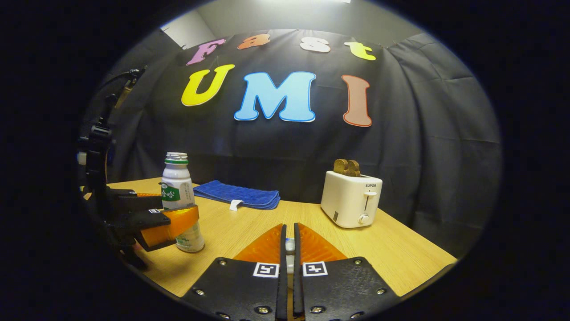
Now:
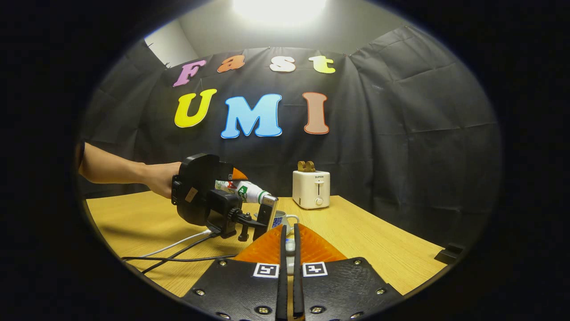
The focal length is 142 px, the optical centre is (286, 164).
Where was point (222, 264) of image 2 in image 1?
on the gripper
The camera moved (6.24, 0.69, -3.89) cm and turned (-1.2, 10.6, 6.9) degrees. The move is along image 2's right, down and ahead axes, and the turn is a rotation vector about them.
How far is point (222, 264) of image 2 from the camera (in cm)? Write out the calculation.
In image 1: it moves with the camera, so can't triangulate
Estimated depth ≈ 5.9 cm
